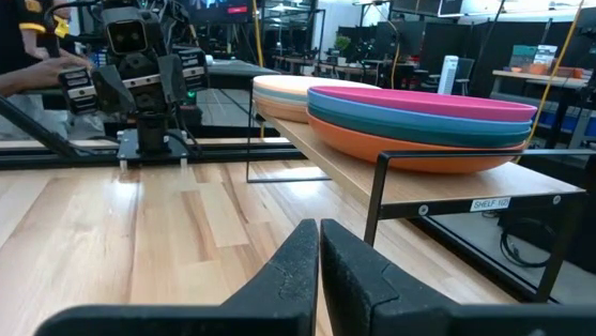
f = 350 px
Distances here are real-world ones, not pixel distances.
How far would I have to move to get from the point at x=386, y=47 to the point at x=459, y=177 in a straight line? around 3.920 meters
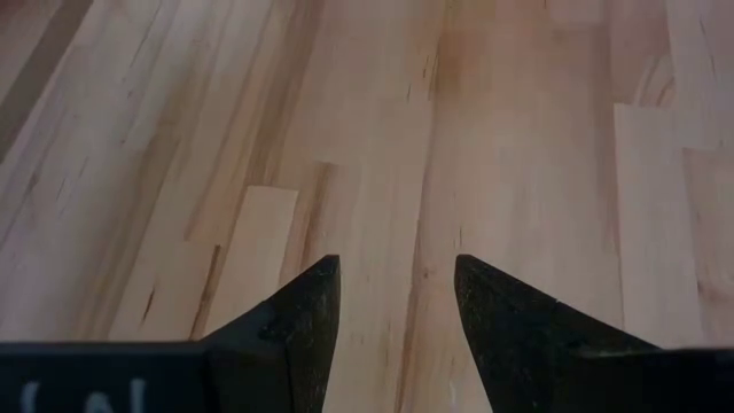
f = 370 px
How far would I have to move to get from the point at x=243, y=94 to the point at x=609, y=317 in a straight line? around 0.317 meters
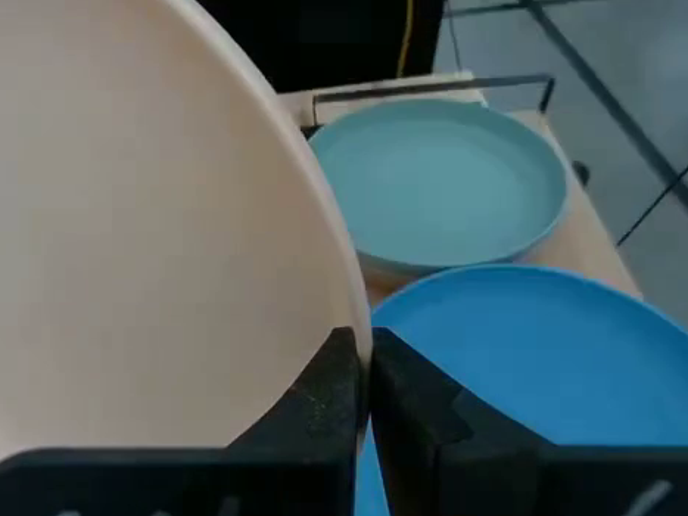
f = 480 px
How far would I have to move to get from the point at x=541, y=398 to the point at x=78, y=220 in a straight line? around 0.229 meters
